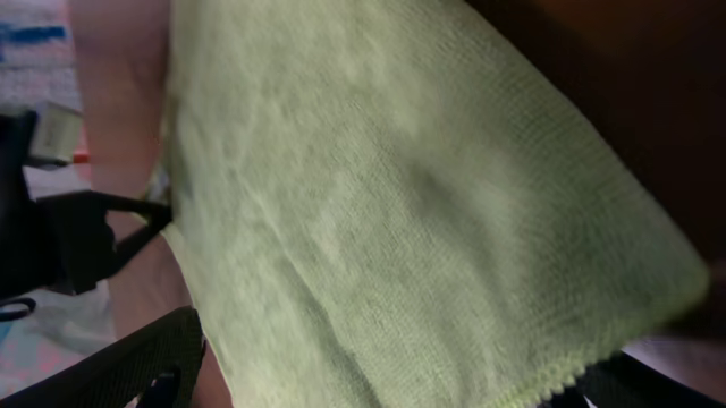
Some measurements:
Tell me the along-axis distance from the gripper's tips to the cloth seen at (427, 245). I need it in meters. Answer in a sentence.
The cloth seen at (427, 245) lies ahead of the gripper tips, along the gripper axis, by 0.027 metres.
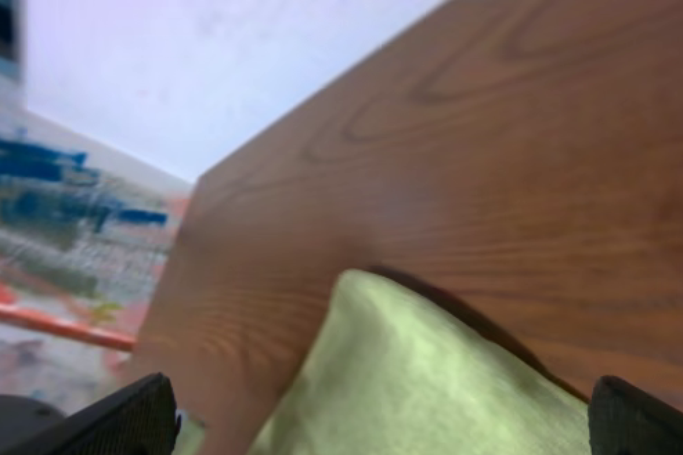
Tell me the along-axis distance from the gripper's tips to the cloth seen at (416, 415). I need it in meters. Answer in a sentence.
The cloth lies ahead of the gripper tips, along the gripper axis, by 0.120 metres.
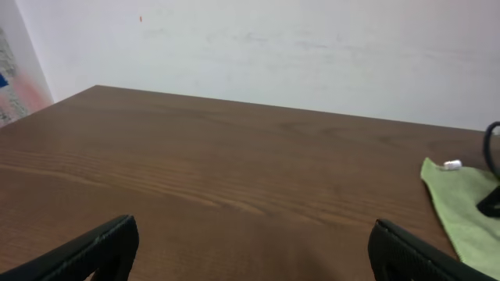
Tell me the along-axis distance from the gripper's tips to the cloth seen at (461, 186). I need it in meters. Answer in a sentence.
The cloth seen at (461, 186) lies ahead of the gripper tips, along the gripper axis, by 0.244 metres.
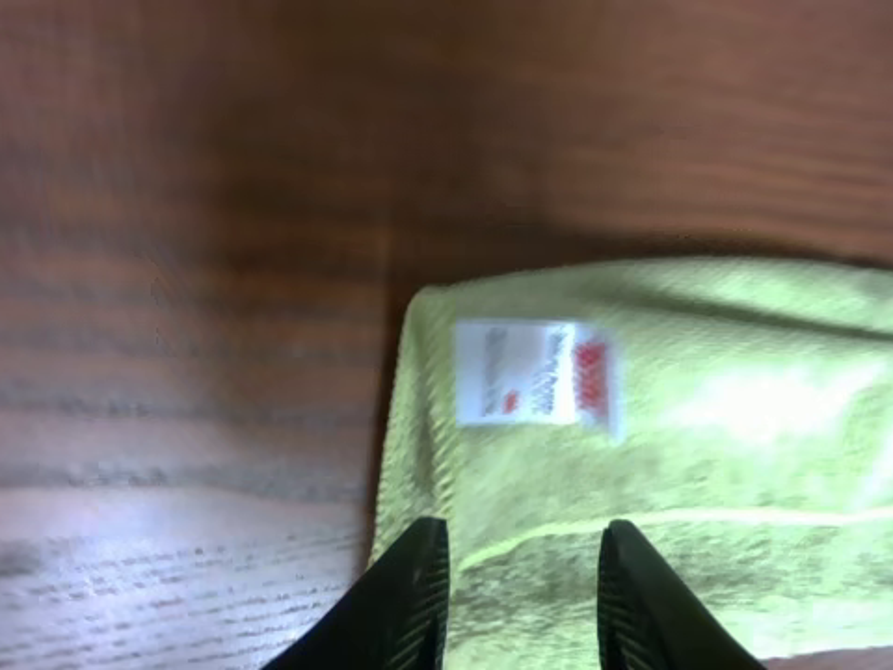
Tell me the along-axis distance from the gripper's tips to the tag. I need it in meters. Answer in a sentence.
The tag lies ahead of the gripper tips, along the gripper axis, by 0.058 metres.
